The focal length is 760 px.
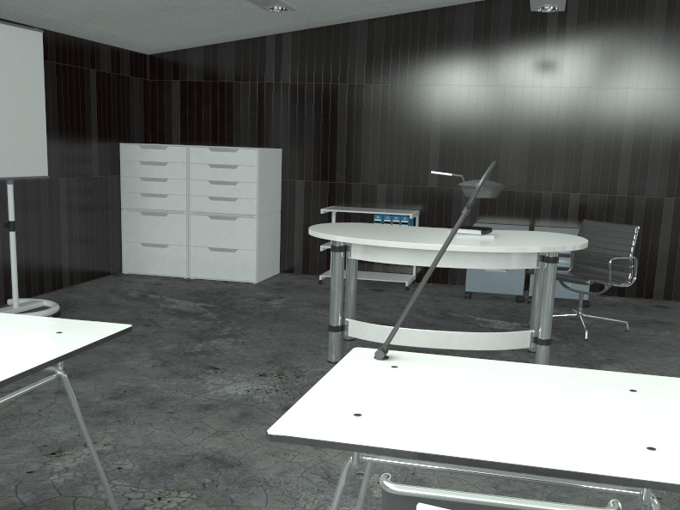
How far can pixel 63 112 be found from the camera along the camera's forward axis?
6082 mm

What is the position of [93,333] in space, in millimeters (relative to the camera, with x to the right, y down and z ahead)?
(-718, 229, 2256)

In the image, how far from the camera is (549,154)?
6.44 m

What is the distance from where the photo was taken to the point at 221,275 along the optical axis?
22.1ft

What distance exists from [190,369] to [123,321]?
1237 millimetres

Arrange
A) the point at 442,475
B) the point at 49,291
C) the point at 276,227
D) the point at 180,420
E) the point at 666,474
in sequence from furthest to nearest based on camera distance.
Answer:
the point at 276,227, the point at 49,291, the point at 180,420, the point at 442,475, the point at 666,474

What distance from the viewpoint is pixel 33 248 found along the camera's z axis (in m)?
5.82

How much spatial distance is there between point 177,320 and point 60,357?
3.25 m

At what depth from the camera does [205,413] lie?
3477 mm

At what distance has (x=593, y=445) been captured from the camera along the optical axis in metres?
1.48

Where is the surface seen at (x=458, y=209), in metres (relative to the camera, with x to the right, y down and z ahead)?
(1.05, -0.41, 6.71)

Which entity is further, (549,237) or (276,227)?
(276,227)

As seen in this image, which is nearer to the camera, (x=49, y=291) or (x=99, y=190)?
(x=49, y=291)

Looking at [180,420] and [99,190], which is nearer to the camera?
[180,420]

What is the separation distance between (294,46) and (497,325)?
10.6 ft

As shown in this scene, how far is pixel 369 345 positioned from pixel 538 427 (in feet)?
10.3

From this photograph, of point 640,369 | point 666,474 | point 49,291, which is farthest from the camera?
point 49,291

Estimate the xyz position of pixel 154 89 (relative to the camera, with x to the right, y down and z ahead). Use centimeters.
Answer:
(-174, -156, 730)

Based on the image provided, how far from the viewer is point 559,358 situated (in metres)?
4.50

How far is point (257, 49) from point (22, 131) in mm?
2601

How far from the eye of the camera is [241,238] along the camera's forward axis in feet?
21.8

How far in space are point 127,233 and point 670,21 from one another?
4951 mm

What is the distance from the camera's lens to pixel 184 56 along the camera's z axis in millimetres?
7187
